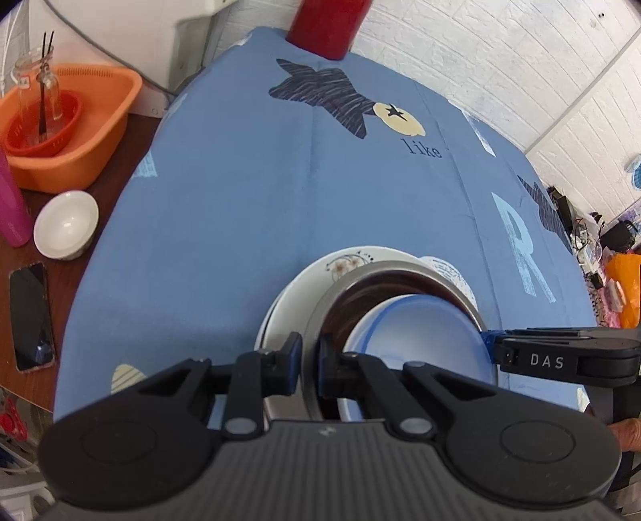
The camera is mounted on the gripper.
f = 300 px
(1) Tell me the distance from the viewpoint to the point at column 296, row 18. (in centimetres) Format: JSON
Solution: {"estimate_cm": 44.6}
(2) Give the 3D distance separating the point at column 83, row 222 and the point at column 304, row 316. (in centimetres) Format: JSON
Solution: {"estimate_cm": 37.8}
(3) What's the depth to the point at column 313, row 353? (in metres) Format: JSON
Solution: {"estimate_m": 0.141}
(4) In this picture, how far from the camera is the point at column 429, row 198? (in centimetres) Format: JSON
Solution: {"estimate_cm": 37.5}
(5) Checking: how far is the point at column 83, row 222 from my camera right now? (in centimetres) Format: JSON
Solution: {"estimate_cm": 31.2}
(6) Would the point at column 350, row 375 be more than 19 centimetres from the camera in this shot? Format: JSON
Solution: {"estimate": false}
